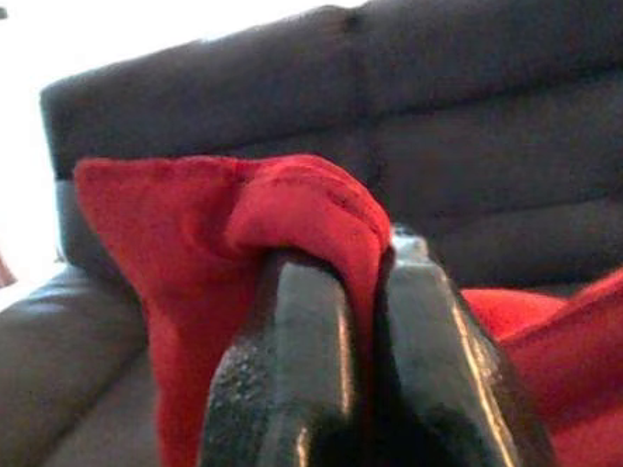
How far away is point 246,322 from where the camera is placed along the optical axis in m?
0.07

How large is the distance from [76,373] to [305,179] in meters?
0.88

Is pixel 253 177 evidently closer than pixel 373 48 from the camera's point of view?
Yes

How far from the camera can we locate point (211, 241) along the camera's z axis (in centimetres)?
9.6

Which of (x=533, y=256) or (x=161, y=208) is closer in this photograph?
(x=161, y=208)

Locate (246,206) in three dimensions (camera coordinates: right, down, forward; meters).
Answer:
(-0.010, -0.004, 0.088)

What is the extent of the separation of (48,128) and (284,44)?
48.0 centimetres

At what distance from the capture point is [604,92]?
2.734ft

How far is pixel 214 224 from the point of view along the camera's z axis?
0.10 metres

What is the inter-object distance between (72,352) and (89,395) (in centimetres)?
7.4

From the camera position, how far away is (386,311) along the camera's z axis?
0.07 metres

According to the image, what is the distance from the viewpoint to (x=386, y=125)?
0.92 meters

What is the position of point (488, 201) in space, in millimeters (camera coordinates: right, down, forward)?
(269, -49, 871)

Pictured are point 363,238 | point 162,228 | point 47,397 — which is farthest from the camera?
point 47,397

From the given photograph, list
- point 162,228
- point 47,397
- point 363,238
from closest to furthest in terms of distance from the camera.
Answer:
point 363,238 → point 162,228 → point 47,397

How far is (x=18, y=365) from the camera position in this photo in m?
0.84

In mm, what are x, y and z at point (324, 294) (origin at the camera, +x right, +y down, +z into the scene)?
(1, 7, 68)

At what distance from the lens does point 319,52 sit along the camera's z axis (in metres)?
0.91

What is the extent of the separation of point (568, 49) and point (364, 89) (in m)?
0.31

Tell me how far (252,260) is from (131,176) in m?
0.03

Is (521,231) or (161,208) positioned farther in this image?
(521,231)

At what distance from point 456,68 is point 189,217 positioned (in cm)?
84.5

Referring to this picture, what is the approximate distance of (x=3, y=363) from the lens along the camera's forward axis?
2.740 feet
